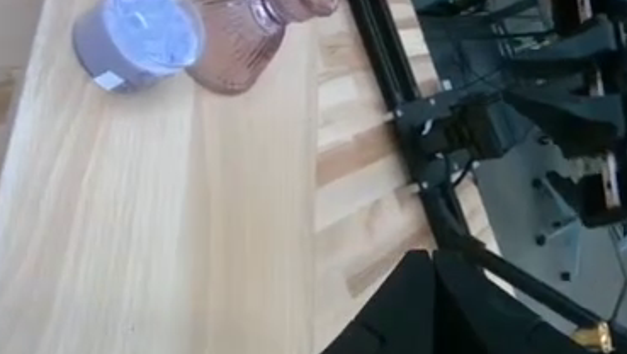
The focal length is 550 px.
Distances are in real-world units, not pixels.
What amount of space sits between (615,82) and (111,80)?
327mm

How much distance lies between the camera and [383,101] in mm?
803

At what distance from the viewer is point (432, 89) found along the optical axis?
919mm

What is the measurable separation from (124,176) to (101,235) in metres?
0.035

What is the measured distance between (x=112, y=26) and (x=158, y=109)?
6.3 centimetres

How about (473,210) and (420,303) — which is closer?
(420,303)

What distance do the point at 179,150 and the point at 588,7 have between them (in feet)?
1.011

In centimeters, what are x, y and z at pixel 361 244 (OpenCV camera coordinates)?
(6.0, 8.3, 67.5)

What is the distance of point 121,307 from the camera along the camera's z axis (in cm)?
28.3

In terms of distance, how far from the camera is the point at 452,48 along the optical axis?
2.710 metres

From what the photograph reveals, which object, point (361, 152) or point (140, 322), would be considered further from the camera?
point (361, 152)

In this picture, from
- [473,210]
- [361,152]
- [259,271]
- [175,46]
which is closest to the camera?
[175,46]

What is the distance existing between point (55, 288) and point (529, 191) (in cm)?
346.1

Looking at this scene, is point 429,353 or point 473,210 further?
point 473,210

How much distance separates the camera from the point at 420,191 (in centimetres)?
80.9

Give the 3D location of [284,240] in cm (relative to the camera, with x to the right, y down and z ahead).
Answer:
(-1.8, 4.3, 38.0)

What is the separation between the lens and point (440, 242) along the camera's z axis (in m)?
0.807

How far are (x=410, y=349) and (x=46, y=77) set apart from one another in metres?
0.268

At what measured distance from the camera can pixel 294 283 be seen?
14.87 inches

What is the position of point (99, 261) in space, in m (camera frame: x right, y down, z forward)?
(-0.103, 0.041, 0.282)

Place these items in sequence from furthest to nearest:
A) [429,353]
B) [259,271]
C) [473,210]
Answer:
[473,210], [259,271], [429,353]

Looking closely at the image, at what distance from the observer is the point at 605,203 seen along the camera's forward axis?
0.351 metres

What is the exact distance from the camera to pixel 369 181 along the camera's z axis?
28.42 inches
